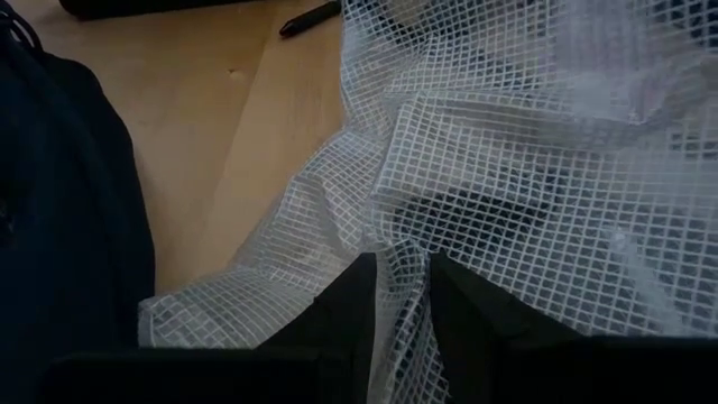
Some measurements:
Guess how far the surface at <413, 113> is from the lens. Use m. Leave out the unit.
0.17
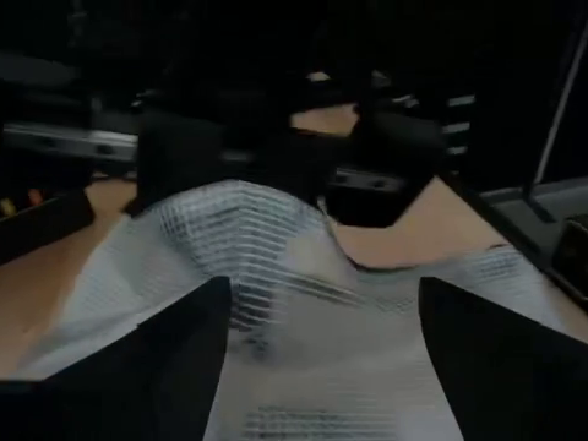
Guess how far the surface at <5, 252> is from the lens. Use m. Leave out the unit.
0.36
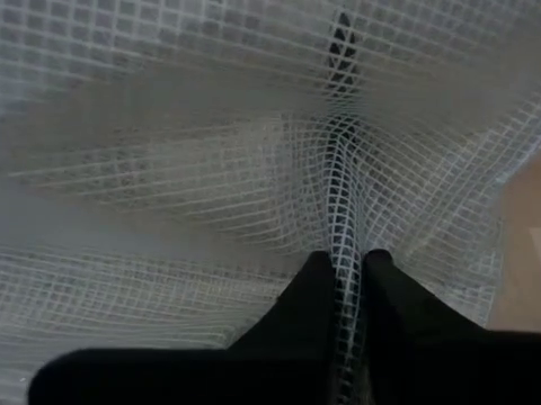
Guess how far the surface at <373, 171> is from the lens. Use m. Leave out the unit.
0.12
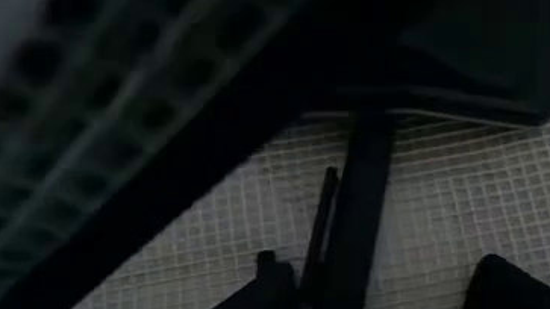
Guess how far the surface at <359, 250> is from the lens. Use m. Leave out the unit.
0.10
